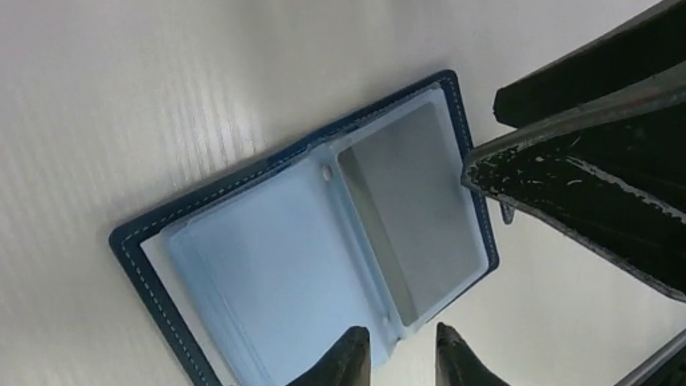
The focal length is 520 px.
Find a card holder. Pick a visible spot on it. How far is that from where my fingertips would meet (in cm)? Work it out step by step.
Where the fingertips would meet: pixel (401, 339), depth: about 14.9 cm
Card holder: pixel (339, 231), depth: about 20.3 cm
Ahead = object depth - fingertip depth = 20.3 - 14.9 = 5.4 cm
Right of the fingertips: about -2.4 cm
Down from the fingertips: about -3.5 cm
Straight-line distance = sqrt(ahead^2 + right^2 + down^2) = sqrt(5.4^2 + (-2.4)^2 + (-3.5)^2) = 6.9 cm
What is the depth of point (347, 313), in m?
0.214
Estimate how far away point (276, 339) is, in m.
0.195
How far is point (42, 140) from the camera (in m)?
0.146
